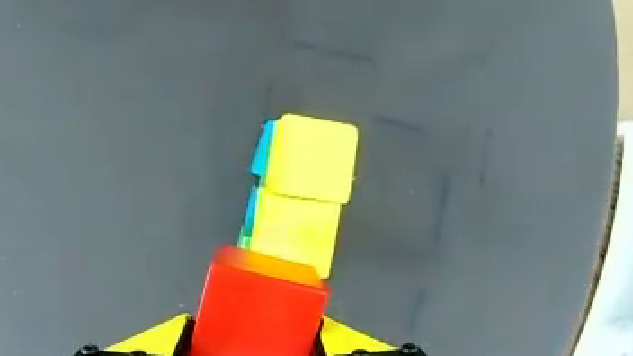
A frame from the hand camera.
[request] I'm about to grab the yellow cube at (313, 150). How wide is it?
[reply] Edge to edge, the yellow cube at (313, 150) spans 3.2 centimeters.
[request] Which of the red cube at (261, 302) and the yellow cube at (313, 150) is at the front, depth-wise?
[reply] Out of the red cube at (261, 302) and the yellow cube at (313, 150), closest to the camera is the red cube.
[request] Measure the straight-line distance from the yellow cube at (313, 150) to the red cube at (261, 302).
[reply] The yellow cube at (313, 150) and the red cube at (261, 302) sit about 6.9 centimeters from each other.
